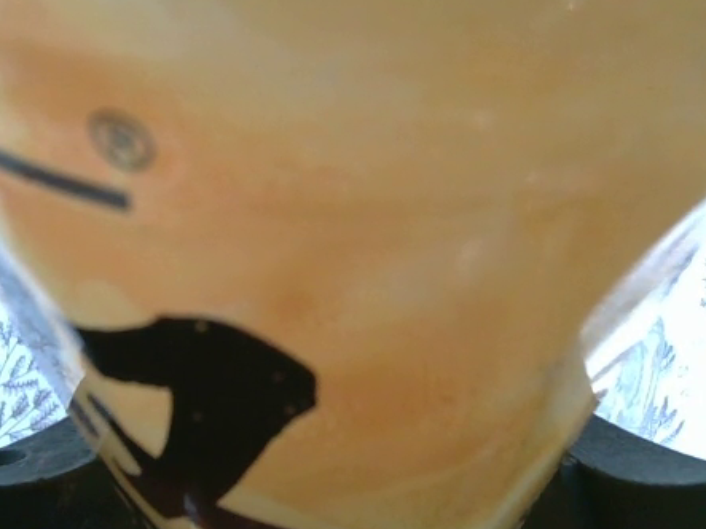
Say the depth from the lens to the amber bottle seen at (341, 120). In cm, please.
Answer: Approximately 5.2 centimeters.
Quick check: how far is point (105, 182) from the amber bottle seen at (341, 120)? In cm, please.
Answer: That's roughly 2.2 centimeters.
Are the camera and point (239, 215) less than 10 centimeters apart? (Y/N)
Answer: Y.
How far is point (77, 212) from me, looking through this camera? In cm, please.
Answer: 5.6 centimeters or so.
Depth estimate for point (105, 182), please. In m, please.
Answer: It's 0.055 meters away.
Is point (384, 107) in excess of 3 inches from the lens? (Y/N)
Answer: N.
